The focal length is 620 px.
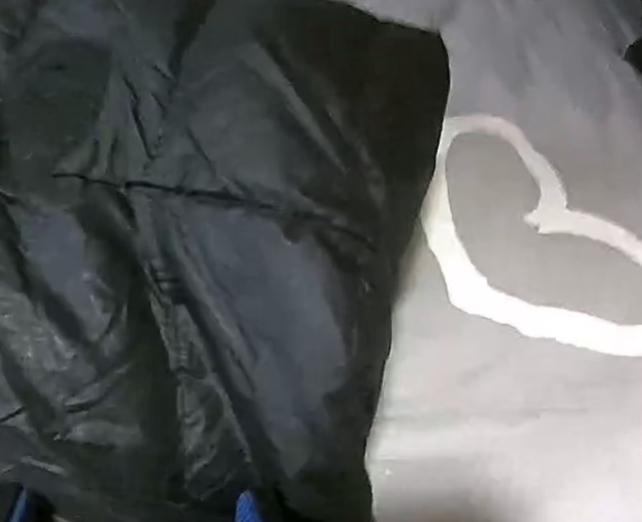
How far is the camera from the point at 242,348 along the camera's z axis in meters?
0.14

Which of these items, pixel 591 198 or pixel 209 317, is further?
pixel 591 198

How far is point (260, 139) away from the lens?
6.17 inches

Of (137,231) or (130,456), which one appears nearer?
(130,456)

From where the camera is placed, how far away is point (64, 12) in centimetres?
17.6

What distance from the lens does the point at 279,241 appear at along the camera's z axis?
0.14m

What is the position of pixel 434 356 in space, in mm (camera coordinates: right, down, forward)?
(34, 27, 179)

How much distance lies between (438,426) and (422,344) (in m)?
0.03

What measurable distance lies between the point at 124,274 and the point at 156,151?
36 mm

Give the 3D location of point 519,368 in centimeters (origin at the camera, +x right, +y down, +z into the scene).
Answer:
(6.3, 3.1, 18.4)

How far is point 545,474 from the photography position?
0.16 metres

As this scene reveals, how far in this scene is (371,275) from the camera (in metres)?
0.15

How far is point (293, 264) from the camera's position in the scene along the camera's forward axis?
5.58 inches

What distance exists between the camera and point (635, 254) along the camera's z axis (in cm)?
23.5

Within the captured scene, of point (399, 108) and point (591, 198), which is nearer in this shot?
point (399, 108)

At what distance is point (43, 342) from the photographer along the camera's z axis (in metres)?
0.13

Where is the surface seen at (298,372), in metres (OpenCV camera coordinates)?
(-0.005, 0.024, 0.135)

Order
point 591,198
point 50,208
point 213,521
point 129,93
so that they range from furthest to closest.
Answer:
1. point 591,198
2. point 129,93
3. point 50,208
4. point 213,521

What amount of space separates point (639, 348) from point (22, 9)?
240mm

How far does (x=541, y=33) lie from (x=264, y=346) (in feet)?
1.10

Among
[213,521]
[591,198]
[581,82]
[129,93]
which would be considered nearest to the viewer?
[213,521]

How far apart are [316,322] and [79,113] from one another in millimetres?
87

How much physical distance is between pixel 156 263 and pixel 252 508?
6.3 centimetres
